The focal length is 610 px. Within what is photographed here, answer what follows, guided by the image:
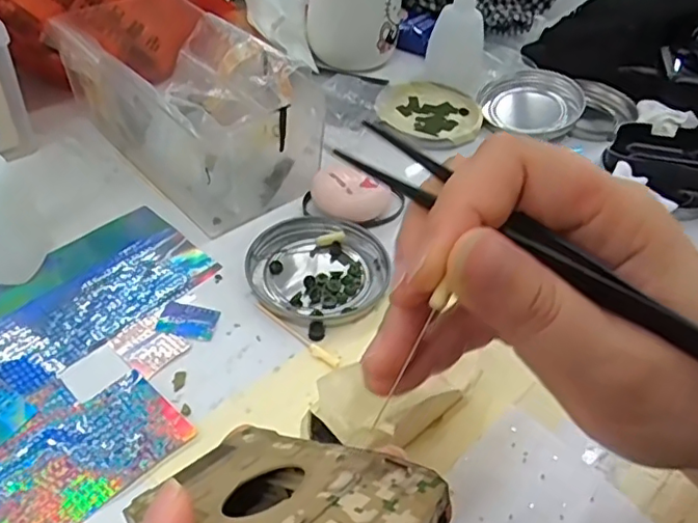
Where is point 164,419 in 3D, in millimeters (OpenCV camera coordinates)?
(-83, 72, 276)

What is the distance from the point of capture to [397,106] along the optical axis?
0.483 m

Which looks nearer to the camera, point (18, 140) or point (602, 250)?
point (602, 250)

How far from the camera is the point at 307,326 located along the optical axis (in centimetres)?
31.7

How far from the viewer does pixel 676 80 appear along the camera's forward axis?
458 millimetres

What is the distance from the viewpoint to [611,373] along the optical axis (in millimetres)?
152

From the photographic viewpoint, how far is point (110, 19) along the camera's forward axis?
0.424 metres

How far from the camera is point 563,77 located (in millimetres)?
484

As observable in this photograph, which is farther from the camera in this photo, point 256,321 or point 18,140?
point 18,140

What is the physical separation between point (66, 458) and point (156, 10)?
1.063 ft

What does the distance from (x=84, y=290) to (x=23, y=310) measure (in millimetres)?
31

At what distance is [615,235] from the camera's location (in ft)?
0.524

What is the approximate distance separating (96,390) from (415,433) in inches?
5.90

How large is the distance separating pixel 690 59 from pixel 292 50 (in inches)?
12.45

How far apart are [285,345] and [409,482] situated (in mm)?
168

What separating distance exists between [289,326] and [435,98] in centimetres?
26.1

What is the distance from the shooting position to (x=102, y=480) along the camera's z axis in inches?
10.05

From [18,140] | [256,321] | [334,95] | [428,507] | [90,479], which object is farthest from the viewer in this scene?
[334,95]

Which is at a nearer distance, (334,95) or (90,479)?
(90,479)

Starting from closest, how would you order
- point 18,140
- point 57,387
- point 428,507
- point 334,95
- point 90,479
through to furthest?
point 428,507
point 90,479
point 57,387
point 18,140
point 334,95

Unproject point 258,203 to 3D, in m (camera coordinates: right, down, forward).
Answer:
(-0.056, -0.036, 0.378)

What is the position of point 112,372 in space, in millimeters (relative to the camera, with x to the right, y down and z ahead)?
(-113, 53, 293)

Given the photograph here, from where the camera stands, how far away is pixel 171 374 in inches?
11.61
